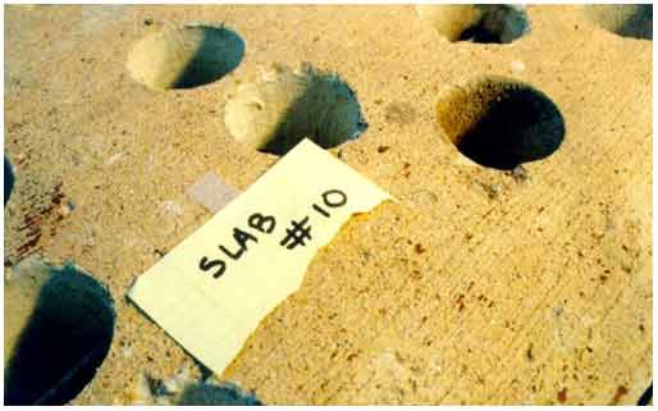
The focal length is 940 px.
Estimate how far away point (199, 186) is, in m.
0.659
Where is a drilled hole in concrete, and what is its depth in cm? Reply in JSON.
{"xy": [54, 333], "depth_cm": 67.8}
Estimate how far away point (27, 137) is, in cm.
69.4
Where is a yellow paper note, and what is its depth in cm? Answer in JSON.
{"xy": [251, 252], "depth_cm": 62.1}
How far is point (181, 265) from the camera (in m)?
0.615
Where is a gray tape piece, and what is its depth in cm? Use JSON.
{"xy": [211, 192], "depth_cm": 65.5}
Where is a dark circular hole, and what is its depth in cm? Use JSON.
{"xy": [295, 110], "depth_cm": 74.6}
